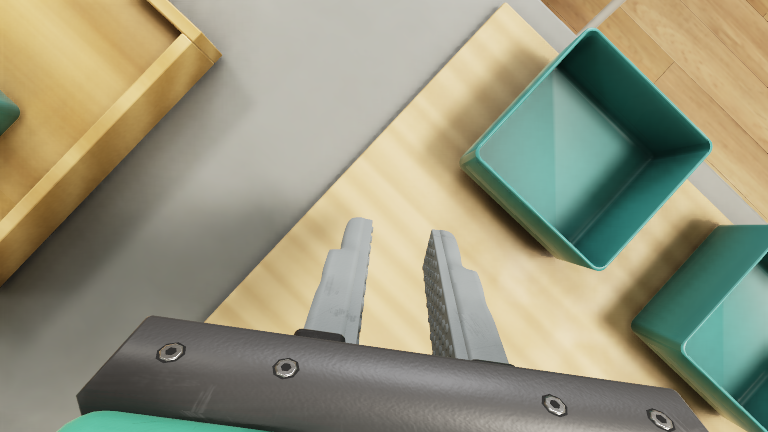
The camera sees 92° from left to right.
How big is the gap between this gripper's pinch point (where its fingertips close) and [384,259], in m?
0.085

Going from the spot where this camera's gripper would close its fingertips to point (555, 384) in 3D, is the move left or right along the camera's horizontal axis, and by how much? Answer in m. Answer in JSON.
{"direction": "right", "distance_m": 0.028}

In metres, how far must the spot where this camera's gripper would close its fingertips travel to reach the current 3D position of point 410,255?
0.085

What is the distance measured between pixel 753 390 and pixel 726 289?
10.4 cm

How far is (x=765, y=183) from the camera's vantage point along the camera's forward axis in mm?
1103

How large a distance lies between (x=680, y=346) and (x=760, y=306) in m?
0.102

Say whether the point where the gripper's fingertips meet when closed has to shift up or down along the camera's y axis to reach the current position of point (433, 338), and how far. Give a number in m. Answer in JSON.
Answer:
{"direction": "down", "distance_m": 0.027}

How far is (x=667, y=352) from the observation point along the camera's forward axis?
229mm

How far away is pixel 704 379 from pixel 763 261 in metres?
0.102

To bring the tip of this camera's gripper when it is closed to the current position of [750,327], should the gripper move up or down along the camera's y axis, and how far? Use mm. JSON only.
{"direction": "down", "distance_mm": 64}

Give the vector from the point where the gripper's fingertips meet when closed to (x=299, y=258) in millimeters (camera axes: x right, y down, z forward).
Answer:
(-62, 16, 80)

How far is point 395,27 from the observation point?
0.254 metres

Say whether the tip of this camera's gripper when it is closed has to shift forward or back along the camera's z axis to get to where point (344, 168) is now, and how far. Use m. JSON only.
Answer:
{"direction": "forward", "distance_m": 0.089}

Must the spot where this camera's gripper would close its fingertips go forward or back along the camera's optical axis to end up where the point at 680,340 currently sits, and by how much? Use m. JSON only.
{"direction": "forward", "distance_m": 0.047}

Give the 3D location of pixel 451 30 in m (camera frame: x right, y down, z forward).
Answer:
(0.046, -0.127, 0.256)

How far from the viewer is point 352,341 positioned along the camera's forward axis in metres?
0.094

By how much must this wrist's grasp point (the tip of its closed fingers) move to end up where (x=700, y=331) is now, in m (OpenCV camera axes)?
(0.209, 0.066, 0.089)

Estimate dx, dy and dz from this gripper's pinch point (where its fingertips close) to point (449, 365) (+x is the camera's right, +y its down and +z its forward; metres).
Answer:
(0.007, 0.018, -0.090)

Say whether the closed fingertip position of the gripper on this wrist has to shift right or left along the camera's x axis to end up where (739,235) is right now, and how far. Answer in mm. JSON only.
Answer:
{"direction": "right", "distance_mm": 216}

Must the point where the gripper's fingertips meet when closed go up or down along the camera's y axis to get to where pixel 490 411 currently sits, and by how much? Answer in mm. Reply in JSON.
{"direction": "down", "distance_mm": 23}
